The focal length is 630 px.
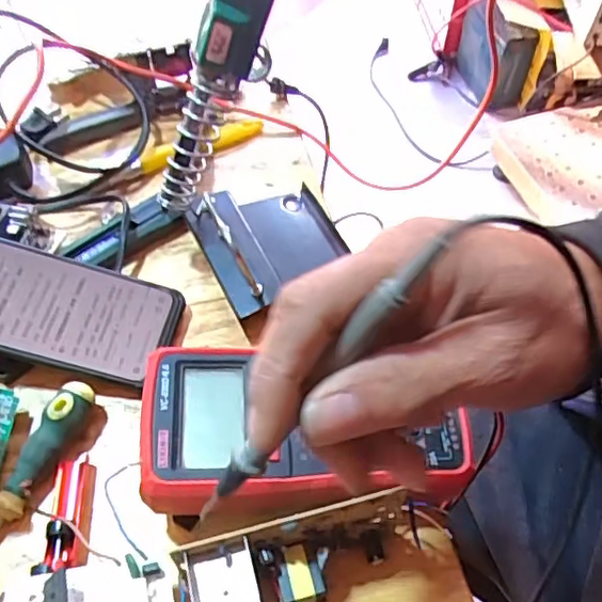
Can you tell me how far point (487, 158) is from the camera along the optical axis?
1.341m

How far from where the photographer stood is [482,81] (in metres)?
1.457

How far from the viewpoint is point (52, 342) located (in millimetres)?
398

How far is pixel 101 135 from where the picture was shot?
0.539m

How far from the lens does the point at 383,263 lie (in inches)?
7.84

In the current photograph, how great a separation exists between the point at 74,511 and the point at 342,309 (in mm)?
247

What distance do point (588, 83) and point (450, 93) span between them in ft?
0.967

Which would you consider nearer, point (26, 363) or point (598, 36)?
point (26, 363)

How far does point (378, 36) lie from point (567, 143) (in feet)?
3.034

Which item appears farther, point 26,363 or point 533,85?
point 533,85

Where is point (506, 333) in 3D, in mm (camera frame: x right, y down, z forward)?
(66, 11, 199)

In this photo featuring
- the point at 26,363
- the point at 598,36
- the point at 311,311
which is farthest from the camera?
the point at 598,36

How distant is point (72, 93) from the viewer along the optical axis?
1.875 ft

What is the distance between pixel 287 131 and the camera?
1.810ft

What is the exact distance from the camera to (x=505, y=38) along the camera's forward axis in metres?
1.333

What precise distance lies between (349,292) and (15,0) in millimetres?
1210

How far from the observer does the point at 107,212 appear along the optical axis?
495mm

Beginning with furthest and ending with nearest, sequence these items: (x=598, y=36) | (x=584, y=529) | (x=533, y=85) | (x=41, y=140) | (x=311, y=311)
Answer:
1. (x=533, y=85)
2. (x=598, y=36)
3. (x=41, y=140)
4. (x=584, y=529)
5. (x=311, y=311)

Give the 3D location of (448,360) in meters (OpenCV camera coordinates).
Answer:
(0.047, 0.019, 0.198)

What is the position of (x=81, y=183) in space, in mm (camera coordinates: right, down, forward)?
(-164, -87, 496)

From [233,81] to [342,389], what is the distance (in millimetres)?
261

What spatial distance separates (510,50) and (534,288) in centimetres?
132.5

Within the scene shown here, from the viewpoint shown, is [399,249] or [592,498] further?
[592,498]
